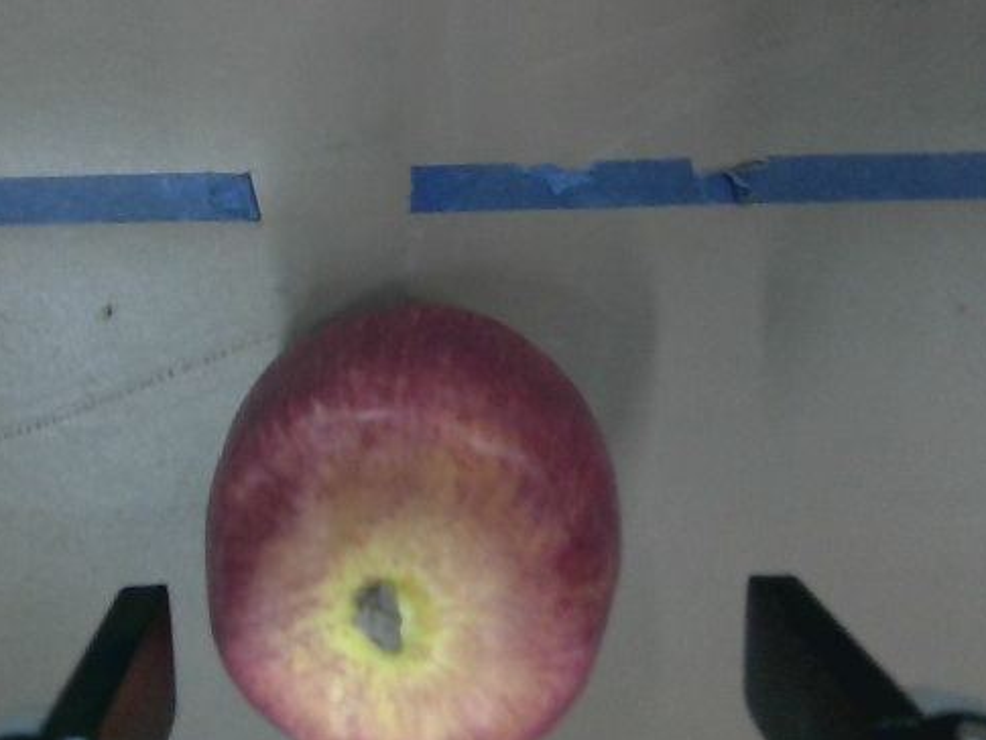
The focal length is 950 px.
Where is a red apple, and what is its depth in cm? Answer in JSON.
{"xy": [411, 523], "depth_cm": 14.7}
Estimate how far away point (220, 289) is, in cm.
20.2
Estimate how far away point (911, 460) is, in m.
0.211
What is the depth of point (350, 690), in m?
0.150
